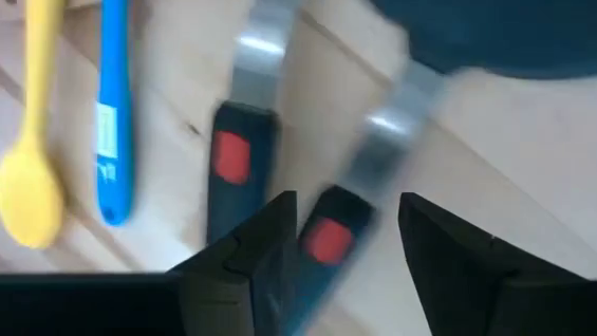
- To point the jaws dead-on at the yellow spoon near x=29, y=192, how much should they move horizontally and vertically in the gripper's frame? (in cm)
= left by 17.7, then down by 3.7
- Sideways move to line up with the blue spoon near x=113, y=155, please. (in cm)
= left by 11.4
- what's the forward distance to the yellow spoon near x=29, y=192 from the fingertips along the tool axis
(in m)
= 0.076
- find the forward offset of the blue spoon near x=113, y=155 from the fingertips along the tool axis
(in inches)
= 2.5
